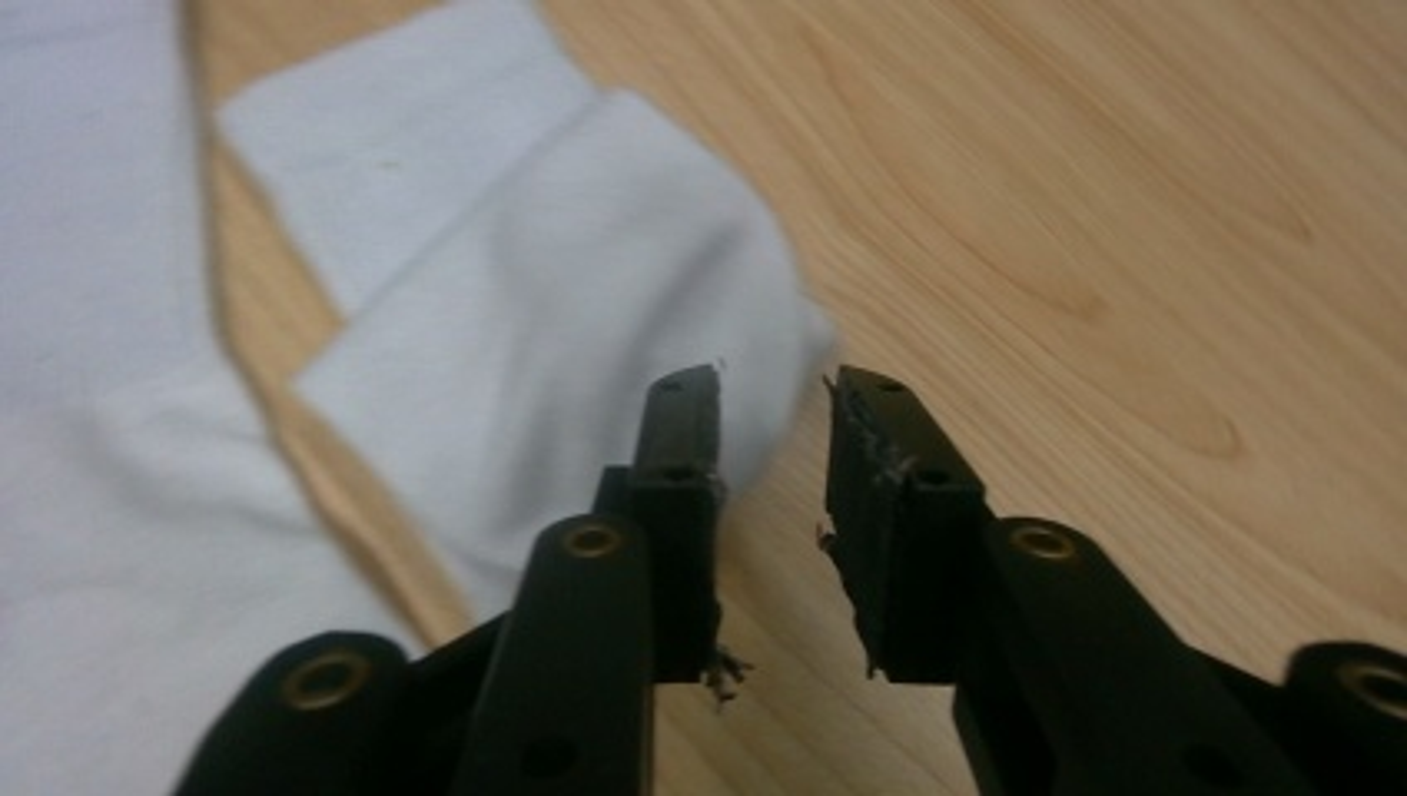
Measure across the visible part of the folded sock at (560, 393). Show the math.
True span ≈ 9.7 cm
Edges: (419, 524), (763, 207)
Apparent span = √((763 − 419)² + (524 − 207)²) = 468 px
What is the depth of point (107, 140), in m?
0.144
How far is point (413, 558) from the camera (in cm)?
13.0
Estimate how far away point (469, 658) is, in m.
0.064
